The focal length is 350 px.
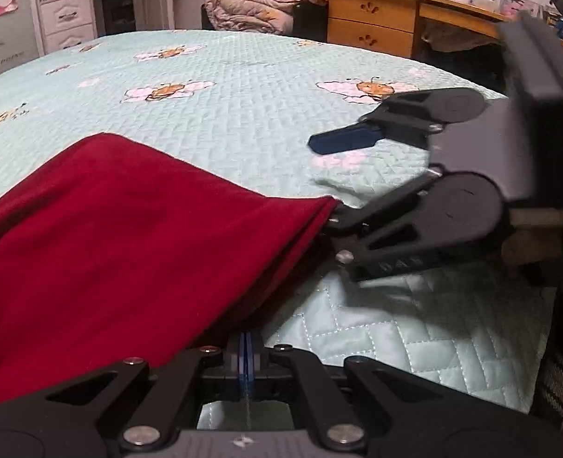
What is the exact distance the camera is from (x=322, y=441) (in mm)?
60

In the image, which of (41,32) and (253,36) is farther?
(41,32)

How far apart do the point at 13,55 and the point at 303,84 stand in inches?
88.30

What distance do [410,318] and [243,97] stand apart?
0.385 metres

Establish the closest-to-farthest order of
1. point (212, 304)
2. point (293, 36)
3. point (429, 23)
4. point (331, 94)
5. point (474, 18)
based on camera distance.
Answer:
1. point (212, 304)
2. point (331, 94)
3. point (474, 18)
4. point (429, 23)
5. point (293, 36)

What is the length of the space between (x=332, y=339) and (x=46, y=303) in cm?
14.5

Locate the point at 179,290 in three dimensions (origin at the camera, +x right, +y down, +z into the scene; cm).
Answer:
(-4.8, 2.9, 15.6)

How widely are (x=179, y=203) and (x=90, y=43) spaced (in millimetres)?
1428

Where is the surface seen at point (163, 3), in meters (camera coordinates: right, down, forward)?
(-0.882, -1.846, 2.236)

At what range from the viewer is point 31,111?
18.92 inches

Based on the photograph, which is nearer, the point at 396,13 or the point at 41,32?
the point at 396,13

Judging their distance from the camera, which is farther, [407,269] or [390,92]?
[390,92]

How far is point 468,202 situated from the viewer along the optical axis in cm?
14.6

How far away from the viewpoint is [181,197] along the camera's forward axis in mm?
210

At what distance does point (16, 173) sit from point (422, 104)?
39.4cm

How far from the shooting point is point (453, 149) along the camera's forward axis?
0.555 ft

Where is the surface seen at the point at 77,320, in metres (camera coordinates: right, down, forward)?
(-0.096, 0.042, 0.139)

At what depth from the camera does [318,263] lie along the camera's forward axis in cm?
20.1

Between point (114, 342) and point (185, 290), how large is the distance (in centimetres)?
4.3

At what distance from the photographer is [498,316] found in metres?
0.174

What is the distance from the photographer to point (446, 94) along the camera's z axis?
0.201 metres

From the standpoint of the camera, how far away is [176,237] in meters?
0.181

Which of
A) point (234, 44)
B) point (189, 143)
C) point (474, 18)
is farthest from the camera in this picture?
point (474, 18)
